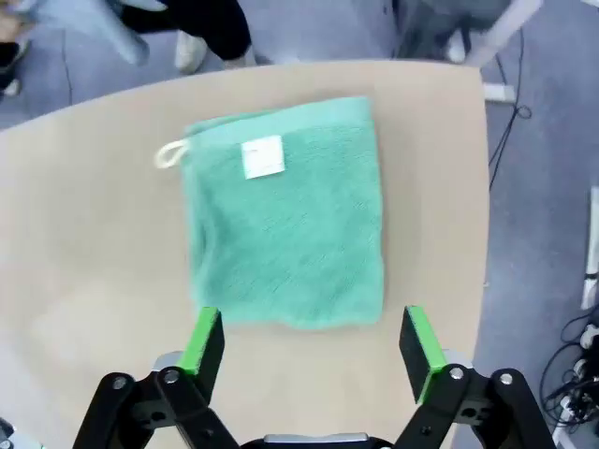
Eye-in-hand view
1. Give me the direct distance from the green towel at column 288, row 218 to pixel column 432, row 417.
about 21.5 cm
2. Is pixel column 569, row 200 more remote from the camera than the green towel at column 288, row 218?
yes
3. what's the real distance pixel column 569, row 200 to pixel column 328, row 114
about 130.0 cm
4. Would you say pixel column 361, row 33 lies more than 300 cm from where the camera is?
no
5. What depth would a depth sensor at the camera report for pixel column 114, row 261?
about 34.2 cm
